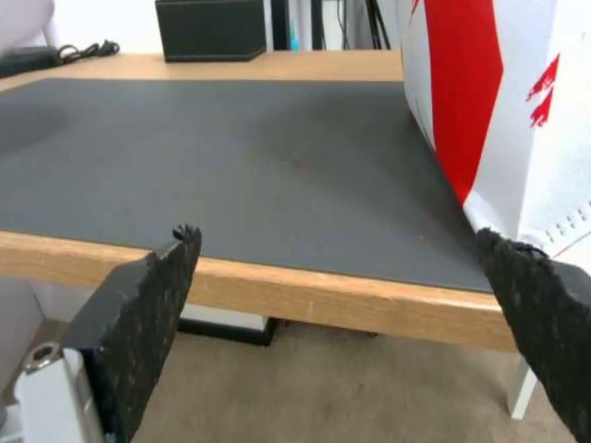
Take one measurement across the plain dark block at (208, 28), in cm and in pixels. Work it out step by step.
Real size ~ 22.3 cm
Opposite edges: (160, 31), (264, 26)
Apparent size = sqrt((264 - 160)**2 + (31 - 26)**2) = 104 px
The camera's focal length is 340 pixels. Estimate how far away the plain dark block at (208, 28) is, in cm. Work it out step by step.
Depth = focal length * real size / apparent size = 340 * 22.3 / 104 = 72.9 cm
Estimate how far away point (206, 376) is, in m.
1.161
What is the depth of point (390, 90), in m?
0.535
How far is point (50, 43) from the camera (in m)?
0.931
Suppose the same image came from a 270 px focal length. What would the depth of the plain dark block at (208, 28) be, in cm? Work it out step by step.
Depth = focal length * real size / apparent size = 270 * 22.3 / 104 = 57.9 cm
